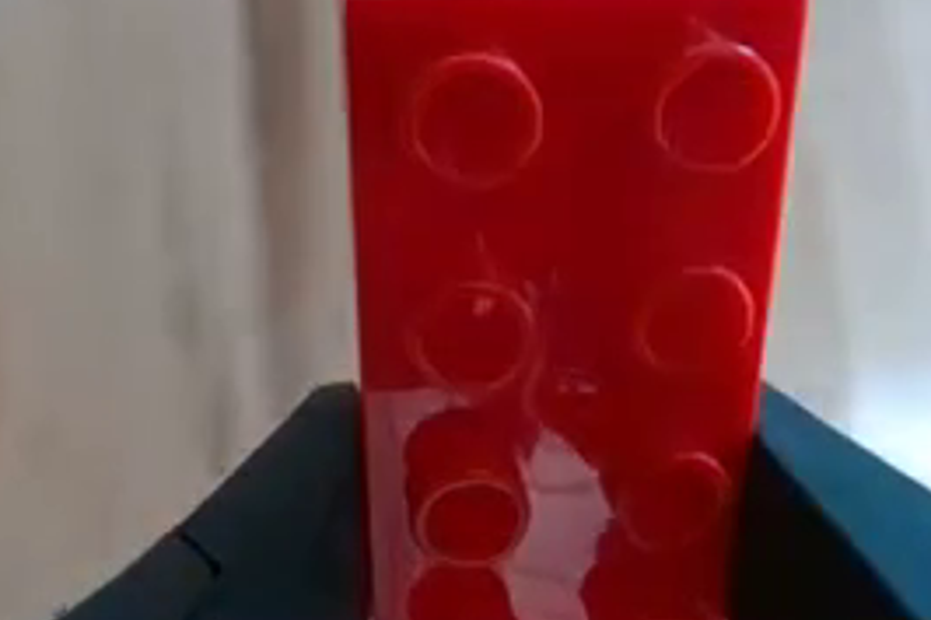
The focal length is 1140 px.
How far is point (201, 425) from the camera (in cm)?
22.1
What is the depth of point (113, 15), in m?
0.225
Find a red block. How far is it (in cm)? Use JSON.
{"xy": [568, 61], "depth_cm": 7.8}
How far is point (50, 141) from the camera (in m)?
0.214
